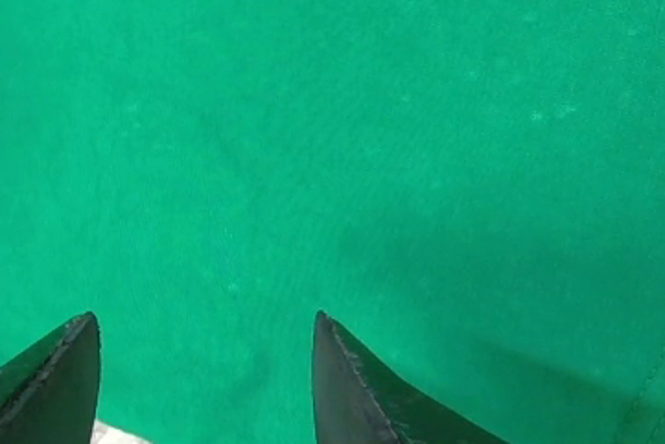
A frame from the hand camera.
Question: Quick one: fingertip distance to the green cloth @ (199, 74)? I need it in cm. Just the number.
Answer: 9.6

